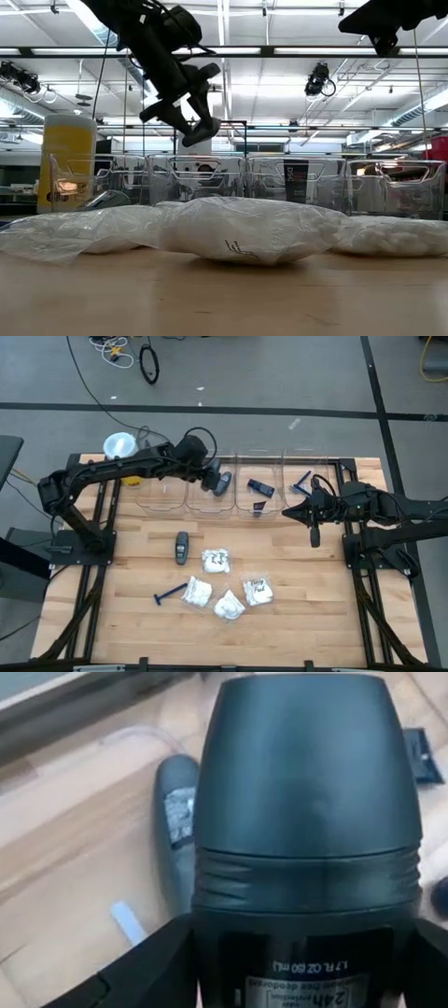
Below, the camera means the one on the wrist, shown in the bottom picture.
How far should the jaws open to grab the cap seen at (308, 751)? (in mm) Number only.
41
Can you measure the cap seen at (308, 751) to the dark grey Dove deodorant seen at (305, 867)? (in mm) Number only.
20
